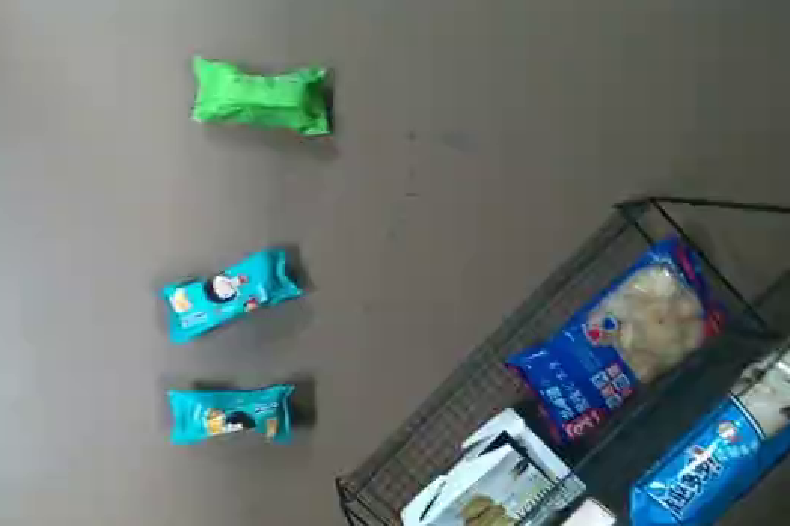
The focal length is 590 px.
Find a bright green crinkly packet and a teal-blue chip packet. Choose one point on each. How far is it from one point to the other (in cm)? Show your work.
Bright green crinkly packet: pixel (273, 100), depth ≈ 51.9 cm
Teal-blue chip packet: pixel (204, 415), depth ≈ 55.5 cm
Gap in the image plane ≈ 29.3 cm
Depth gap = 55.5 - 51.9 = 3.6 cm
Straight-line distance = √(gap in the image plane² + depth gap²) = √(29.3² + 3.6²) = 29.5 cm
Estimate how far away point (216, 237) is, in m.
0.57
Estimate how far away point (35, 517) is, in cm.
61.0
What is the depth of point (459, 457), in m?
0.59
